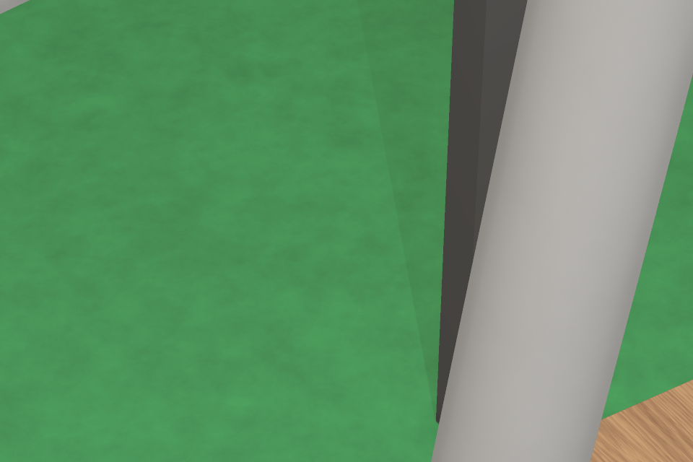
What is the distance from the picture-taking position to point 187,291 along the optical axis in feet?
10.232

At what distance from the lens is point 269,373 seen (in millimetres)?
3000

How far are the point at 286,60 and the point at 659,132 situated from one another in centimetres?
244.0

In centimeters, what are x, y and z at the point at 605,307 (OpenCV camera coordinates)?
(12.2, 3.6, 116.3)

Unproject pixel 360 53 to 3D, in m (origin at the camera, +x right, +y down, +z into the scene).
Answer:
(0.020, -0.255, 3.538)

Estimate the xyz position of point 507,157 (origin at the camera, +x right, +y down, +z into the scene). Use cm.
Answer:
(7.4, -3.4, 113.2)

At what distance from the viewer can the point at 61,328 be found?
306.1 cm

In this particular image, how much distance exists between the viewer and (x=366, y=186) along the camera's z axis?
3.294m

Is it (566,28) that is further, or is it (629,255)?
(629,255)

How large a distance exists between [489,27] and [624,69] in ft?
4.794

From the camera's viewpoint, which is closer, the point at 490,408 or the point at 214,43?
the point at 490,408

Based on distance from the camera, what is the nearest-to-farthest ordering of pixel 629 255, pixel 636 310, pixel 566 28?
pixel 566 28 < pixel 629 255 < pixel 636 310

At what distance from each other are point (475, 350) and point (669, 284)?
1.971 meters

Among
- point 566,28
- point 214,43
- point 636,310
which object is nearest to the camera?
point 566,28

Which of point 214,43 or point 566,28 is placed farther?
point 214,43

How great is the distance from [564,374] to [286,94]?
2.297 m

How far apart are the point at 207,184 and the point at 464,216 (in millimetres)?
676

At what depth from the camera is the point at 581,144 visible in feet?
3.601

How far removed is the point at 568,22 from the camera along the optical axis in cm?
106.7

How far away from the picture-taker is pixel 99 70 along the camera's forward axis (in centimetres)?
350.0

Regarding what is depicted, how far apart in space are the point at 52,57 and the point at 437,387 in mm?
927

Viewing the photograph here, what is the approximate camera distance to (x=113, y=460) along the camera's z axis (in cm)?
287.8

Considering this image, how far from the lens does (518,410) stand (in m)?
1.198
